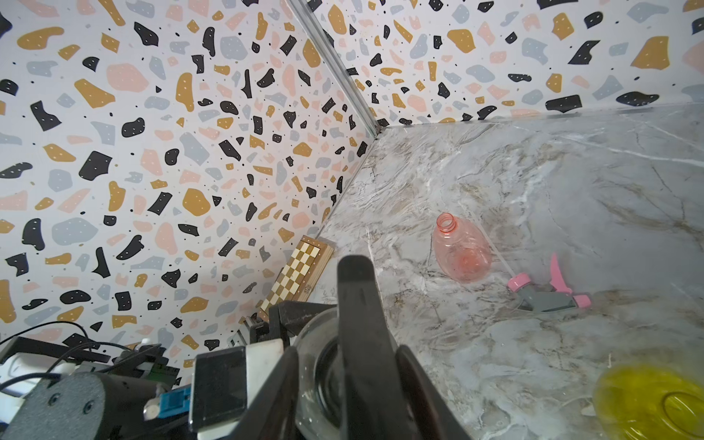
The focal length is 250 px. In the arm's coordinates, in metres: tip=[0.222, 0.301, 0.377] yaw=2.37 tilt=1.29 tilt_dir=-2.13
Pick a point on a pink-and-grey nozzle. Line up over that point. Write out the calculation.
Pink-and-grey nozzle: at (548, 296)
Going straight down, the gripper lands at: (512, 437)
Offset right in the image ≈ 0.107 m
Offset up in the image ≈ 0.140 m
Image right, in the arm's axes = (cos(yaw), sin(yaw)) = (cos(2.37), sin(2.37)) = (-0.717, 0.697)
Image up, in the arm's axes = (-sin(yaw), cos(yaw)) = (-0.697, -0.717)
Move = offset right · image right + offset up · image up = 0.107 · (-0.717, 0.697) + 0.140 · (-0.697, -0.717) = (-0.174, -0.026) m
Goal = tip + move = (0.222, 0.301) + (-0.174, -0.026) = (0.048, 0.275) m
Distance to move = √((-0.174)² + (-0.026)²) = 0.176 m
Lined up before the move (within 0.02 m)? 0.176 ≥ 0.02, so no
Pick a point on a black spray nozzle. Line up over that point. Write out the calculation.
Black spray nozzle: at (358, 304)
Going straight down, the gripper lands at: (512, 437)
Offset right in the image ≈ 0.015 m (measured in the arm's xy plane; from this camera angle, the point appears left of the landing spot)
Offset up in the image ≈ 0.010 m
Image right, in the arm's axes = (cos(yaw), sin(yaw)) = (cos(2.37), sin(2.37)) = (-0.717, 0.697)
Image up, in the arm's axes = (-sin(yaw), cos(yaw)) = (-0.697, -0.717)
Move = offset right · image right + offset up · image up = 0.015 · (-0.717, 0.697) + 0.010 · (-0.697, -0.717) = (-0.018, 0.003) m
Goal = tip + move = (0.222, 0.301) + (-0.018, 0.003) = (0.204, 0.304) m
Distance to move = √((-0.018)² + 0.003²) = 0.018 m
Lined up before the move (within 0.02 m)? 0.018 < 0.02, so yes
